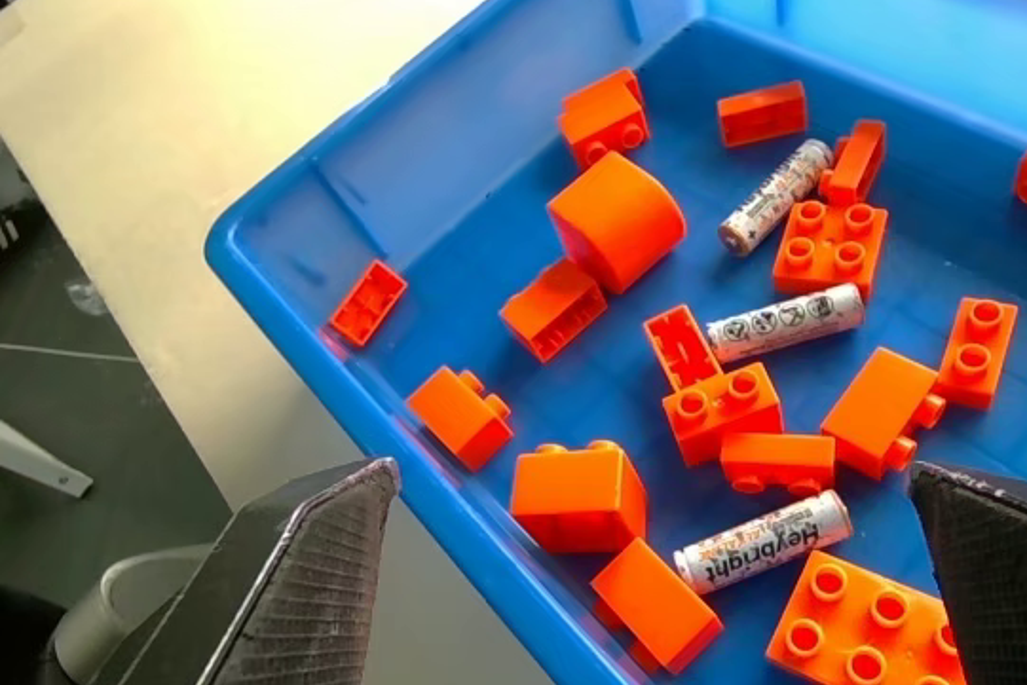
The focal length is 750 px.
To bring the battery to the small orange plastic brick at (448, 403), should the robot move it toward the left or the right side of the image?
left
To reach the battery, which is stationary, would the large shallow blue plastic bin at (431, 179) move closer to the camera or farther from the camera?
closer
What horizontal direction, left or right, takes the large shallow blue plastic bin at (431, 179) to the battery in this picture?
right
Moving the small orange plastic brick at (448, 403) toward the battery: up or down, as seen in the picture?
down
Is the small orange plastic brick at (448, 403) too wide to fit in a gripper that opens to 0.81 cm?
yep
To place the large shallow blue plastic bin at (431, 179) at the small orange plastic brick at (448, 403), would a person move it down or up in the picture?
down
With the gripper fingers opening to 3 cm, is the battery too wide to fit between them?
nope
